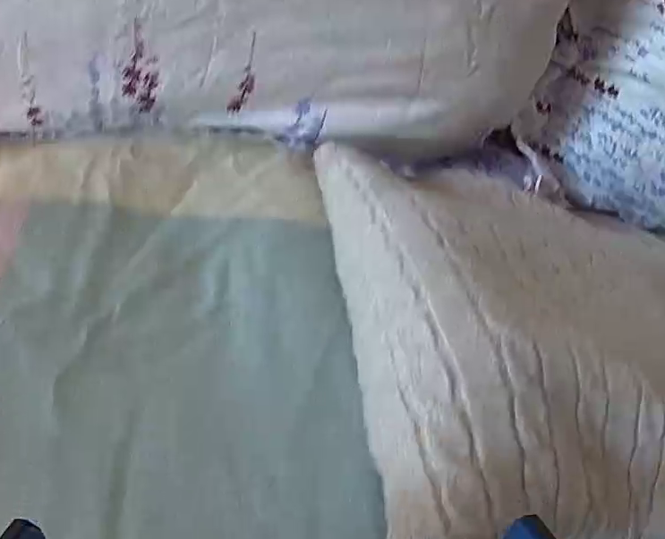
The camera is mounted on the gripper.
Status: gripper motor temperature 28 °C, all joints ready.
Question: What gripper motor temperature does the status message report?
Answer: The status message reports a gripper motor temperature of 28 °C.

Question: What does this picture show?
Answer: It shows a cream cable-knit item lying on a green and yellow cloth, with floral-patterned bedding along the top.

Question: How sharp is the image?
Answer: The image is somewhat soft and blurry, with fine details smeared.

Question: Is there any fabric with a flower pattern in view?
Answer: Yes, there is.

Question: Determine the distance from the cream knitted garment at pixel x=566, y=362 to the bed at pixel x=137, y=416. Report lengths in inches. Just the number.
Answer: 6.0

